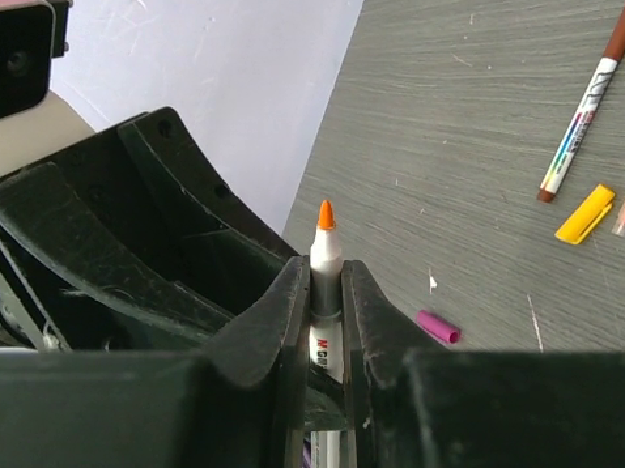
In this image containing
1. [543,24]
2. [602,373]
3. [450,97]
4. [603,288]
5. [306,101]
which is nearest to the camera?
[602,373]

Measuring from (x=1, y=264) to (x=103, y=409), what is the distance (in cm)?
15.7

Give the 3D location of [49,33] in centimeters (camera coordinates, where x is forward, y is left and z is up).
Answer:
(17.0, 8.8, 6.7)

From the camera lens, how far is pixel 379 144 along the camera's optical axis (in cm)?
54.8

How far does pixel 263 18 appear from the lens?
68.3cm

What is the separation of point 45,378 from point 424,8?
57.5cm

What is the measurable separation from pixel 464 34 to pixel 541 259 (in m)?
0.238

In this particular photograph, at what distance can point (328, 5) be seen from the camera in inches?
28.00

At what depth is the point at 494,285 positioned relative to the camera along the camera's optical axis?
0.367m

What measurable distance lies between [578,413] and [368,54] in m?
0.634

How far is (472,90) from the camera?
43.4 centimetres

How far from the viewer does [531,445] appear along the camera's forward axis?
0.100 ft

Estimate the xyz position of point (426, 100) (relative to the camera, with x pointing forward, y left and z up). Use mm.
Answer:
(491, -112, 131)

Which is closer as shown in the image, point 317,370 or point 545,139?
point 317,370

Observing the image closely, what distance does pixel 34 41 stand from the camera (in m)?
0.168

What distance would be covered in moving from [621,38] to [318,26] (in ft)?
1.569

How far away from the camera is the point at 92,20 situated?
61.0cm

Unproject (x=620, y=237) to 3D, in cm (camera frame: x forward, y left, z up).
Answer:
(29.2, -18.0, -0.2)

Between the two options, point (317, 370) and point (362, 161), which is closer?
point (317, 370)

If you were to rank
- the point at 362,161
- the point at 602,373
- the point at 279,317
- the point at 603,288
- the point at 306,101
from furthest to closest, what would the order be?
the point at 306,101, the point at 362,161, the point at 603,288, the point at 279,317, the point at 602,373

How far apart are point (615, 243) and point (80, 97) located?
597 millimetres

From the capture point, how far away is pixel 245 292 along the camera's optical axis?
19.2 centimetres

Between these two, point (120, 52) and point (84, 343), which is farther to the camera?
point (120, 52)
